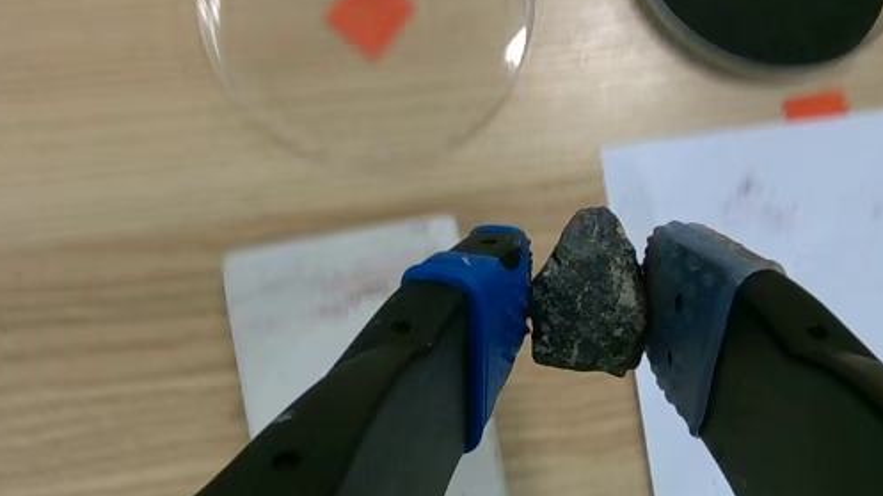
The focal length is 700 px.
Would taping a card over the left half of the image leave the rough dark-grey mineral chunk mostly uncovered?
yes
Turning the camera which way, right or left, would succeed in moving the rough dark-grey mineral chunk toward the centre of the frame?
right
